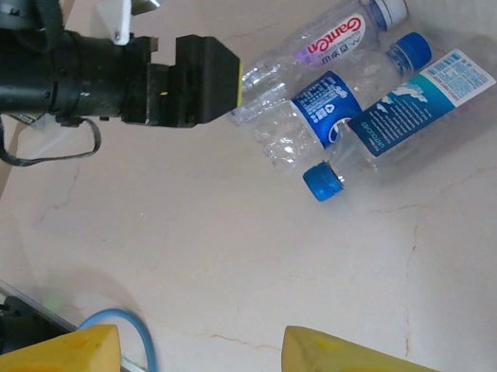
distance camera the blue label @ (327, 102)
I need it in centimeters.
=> It's about 30.9 cm away.
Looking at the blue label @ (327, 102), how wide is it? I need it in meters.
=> It's about 0.040 m across.
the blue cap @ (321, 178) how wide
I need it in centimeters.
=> 2.4 cm
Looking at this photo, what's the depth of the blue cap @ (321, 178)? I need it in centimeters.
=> Roughly 31.0 cm.
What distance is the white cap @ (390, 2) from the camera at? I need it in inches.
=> Approximately 12.5 in.
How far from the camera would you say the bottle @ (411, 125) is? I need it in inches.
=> Looks like 10.6 in.
